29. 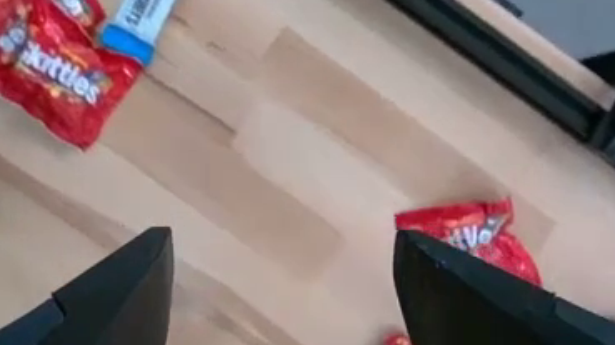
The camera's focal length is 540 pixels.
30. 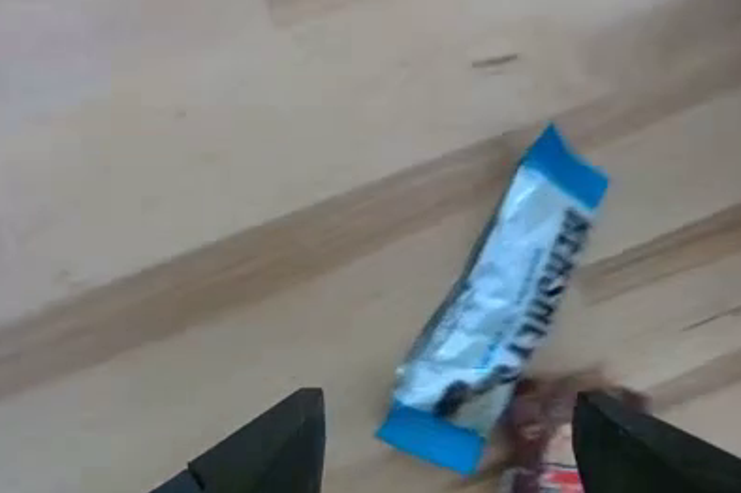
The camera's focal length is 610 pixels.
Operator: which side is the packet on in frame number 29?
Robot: Left.
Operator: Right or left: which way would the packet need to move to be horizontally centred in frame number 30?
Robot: Left.
